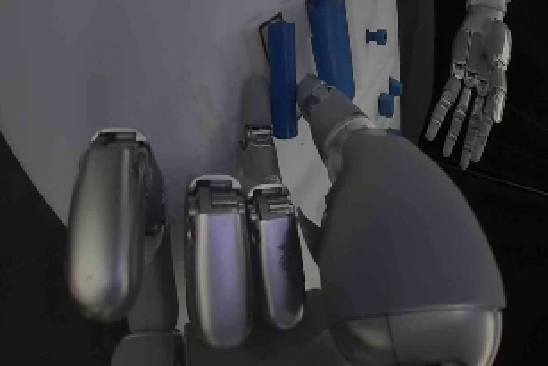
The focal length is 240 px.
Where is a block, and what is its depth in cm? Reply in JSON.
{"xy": [325, 34], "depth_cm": 14.3}
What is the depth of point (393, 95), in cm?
28.7
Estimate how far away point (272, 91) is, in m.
0.133
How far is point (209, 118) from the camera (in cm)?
12.1
